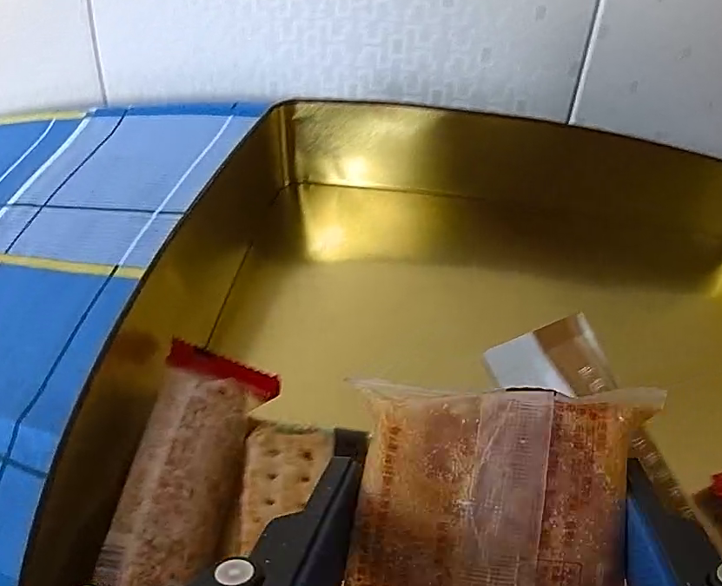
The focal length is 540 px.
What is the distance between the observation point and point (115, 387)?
151 mm

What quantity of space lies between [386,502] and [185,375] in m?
0.09

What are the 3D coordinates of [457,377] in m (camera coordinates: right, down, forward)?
(0.036, 0.032, 0.199)

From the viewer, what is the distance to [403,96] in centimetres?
37.7

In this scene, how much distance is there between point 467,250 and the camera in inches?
9.90

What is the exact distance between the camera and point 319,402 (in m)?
0.19

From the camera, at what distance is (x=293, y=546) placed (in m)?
0.08

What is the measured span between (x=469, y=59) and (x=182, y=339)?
0.900 feet

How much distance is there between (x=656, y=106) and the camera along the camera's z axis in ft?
1.10

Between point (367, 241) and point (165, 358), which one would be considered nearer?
point (165, 358)

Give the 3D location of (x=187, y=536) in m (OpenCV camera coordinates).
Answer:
(-0.049, 0.063, 0.127)

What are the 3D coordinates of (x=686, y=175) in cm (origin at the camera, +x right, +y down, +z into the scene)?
(16.9, -6.6, 24.1)

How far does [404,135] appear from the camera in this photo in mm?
263

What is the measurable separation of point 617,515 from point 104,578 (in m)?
0.13

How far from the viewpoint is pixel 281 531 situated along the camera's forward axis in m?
0.09

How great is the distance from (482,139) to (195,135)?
19.7 cm

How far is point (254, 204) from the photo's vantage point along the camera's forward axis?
10.05 inches

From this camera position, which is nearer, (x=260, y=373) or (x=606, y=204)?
(x=260, y=373)

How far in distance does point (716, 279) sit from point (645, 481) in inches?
7.83

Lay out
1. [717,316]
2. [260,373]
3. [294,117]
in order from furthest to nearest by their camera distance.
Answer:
[294,117]
[717,316]
[260,373]

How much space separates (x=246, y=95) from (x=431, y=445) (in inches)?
14.29

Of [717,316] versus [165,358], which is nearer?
[165,358]

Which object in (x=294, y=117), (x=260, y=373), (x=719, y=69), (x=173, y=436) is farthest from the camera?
(x=719, y=69)
